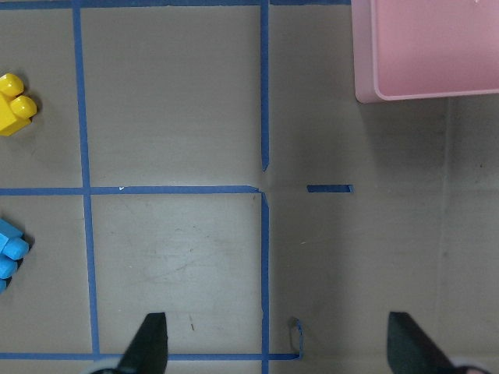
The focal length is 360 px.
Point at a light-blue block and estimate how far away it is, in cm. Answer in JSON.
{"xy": [14, 247], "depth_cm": 47.1}
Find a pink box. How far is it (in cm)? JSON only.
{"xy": [419, 48], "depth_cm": 45.9}
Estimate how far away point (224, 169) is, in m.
0.483
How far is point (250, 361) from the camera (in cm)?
51.3
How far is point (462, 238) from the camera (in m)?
0.489
